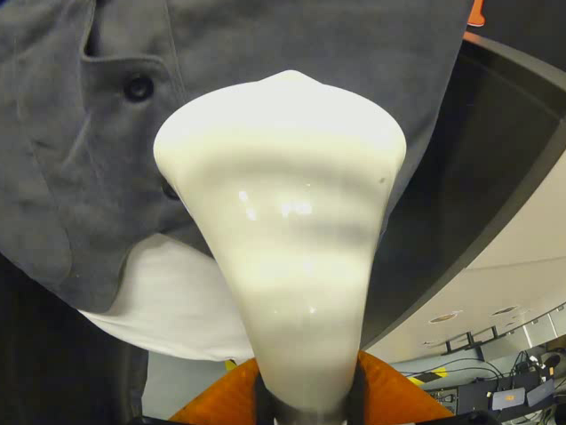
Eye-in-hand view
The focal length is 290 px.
I want to know how far point <244, 43> is from the camera.
12.8 cm
Would you say point <104, 307> sits under 50 cm away from the camera?
yes
Give the 3D distance separating the white garment located at <169, 308> and point <75, 228>.
14.4 cm
Is point <109, 92> at less than 6 cm from the camera?
no
How far is the white garment located at <169, 308> from me, looking through this camera?
27.3 cm
Please give distance of point <415, 396> from point <401, 95>.
18.5 cm
Looking at this photo, would you say point <401, 95> is nearer to the camera than point <75, 228>?
yes
Which one is more in the foreground, point <415, 396> or point <89, 225>?
point <415, 396>
